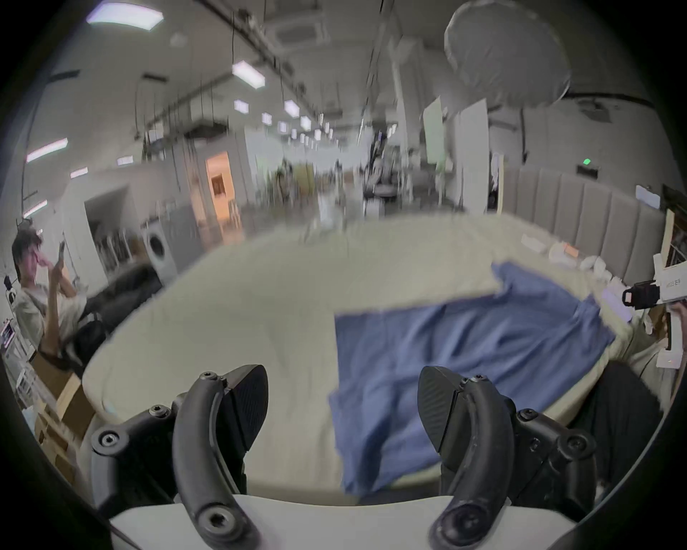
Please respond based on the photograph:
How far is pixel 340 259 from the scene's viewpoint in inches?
27.76

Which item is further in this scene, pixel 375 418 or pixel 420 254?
pixel 420 254

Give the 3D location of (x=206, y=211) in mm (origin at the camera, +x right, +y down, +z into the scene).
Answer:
(-5153, -2411, 6272)

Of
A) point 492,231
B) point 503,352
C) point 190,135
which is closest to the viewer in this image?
point 503,352

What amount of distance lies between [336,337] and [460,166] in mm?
3938

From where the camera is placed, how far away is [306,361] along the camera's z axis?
33.9 cm

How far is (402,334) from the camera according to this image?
365mm

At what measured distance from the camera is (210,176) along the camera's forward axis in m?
5.852

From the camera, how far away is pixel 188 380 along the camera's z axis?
0.977 feet

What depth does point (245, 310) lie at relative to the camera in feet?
1.632

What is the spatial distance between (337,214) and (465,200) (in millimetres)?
2450

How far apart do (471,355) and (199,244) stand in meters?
3.003

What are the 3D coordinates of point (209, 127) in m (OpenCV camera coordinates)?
(-4.266, -4.715, 4.381)

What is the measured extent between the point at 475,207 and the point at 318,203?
12.914 ft

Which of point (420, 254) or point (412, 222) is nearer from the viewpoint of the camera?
point (420, 254)

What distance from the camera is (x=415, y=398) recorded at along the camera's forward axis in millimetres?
251

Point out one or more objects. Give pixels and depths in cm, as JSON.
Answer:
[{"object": "bed", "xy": [238, 319], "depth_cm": 46.4}]

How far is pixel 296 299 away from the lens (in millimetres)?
515
